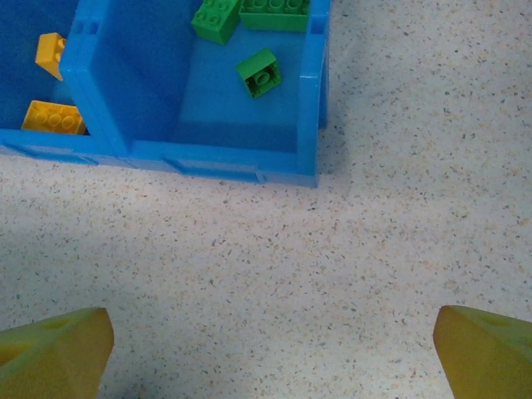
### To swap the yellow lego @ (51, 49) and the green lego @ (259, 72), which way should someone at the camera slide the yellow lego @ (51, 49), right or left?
Right.

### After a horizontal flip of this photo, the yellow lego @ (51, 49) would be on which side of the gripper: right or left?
Right.

